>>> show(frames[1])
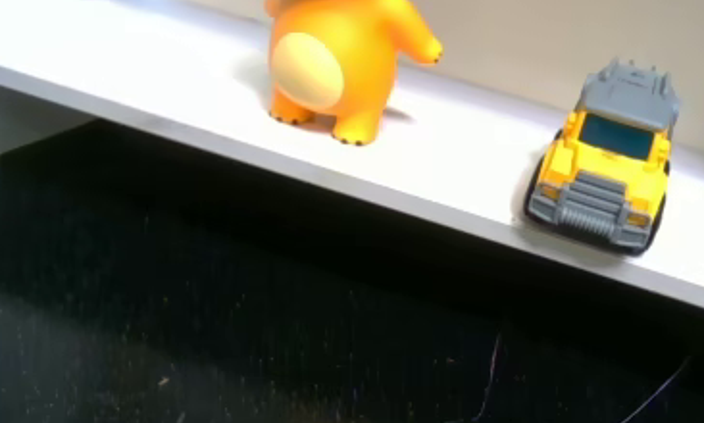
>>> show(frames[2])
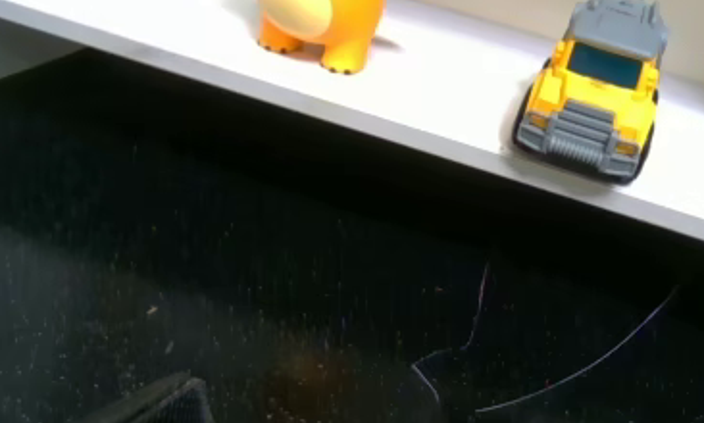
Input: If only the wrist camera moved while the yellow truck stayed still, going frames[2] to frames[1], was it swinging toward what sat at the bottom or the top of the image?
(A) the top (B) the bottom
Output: A
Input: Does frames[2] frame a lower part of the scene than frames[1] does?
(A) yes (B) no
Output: A
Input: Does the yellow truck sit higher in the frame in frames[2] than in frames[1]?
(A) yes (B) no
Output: A
